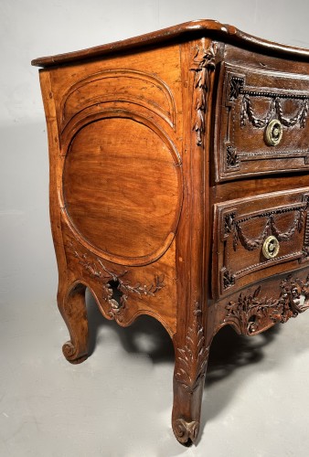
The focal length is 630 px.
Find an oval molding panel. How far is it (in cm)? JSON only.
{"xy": [123, 188], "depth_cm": 167.2}
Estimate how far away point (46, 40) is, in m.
2.266
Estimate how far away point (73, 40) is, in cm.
228.4
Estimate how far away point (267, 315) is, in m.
1.814
